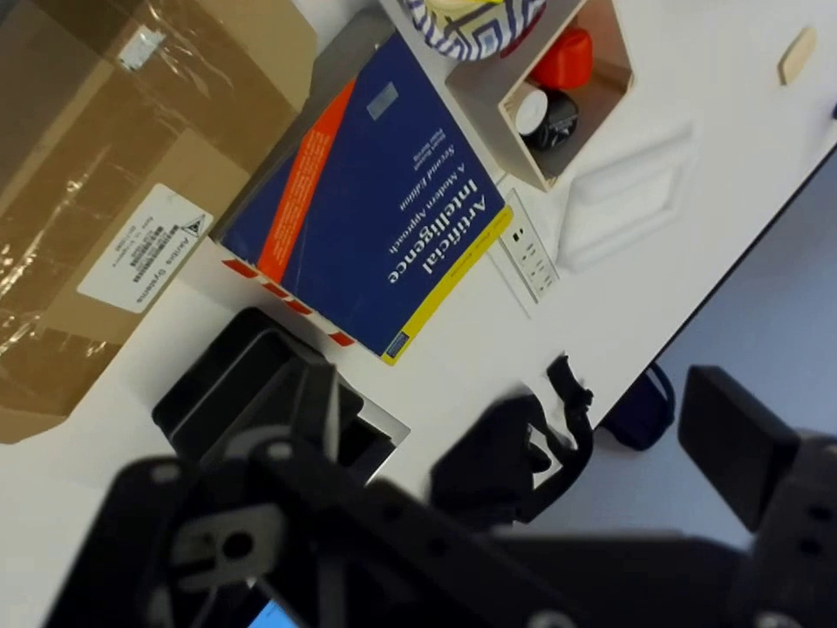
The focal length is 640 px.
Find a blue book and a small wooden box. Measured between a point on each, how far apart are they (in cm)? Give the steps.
Blue book: at (372, 215), depth ≈ 48.4 cm
Small wooden box: at (485, 81), depth ≈ 49.7 cm
Gap across the image ≈ 13.7 cm
Depth gap = 49.7 - 48.4 = 1.3 cm
Total distance = √(gap across the image² + depth gap²) = √(13.7² + 1.3²) = 13.8 cm
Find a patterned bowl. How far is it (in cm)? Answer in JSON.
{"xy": [470, 31], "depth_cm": 47.8}
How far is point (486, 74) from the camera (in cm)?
49.9
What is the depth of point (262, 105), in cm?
37.4
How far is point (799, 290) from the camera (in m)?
2.74
